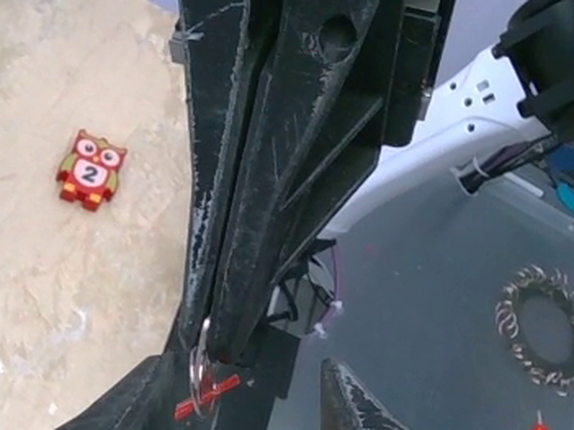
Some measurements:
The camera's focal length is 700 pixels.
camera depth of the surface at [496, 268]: 86.8 cm
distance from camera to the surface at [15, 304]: 59.1 cm
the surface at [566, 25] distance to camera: 45.9 cm
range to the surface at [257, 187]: 15.7 cm
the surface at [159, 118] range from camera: 74.3 cm
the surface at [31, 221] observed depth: 63.0 cm
